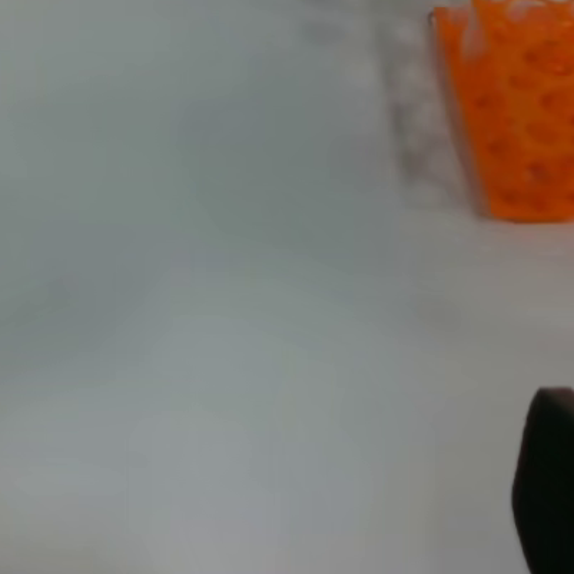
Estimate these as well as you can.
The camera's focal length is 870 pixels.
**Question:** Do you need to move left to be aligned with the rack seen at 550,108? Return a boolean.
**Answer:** false

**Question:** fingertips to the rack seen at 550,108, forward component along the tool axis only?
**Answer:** 13.2in

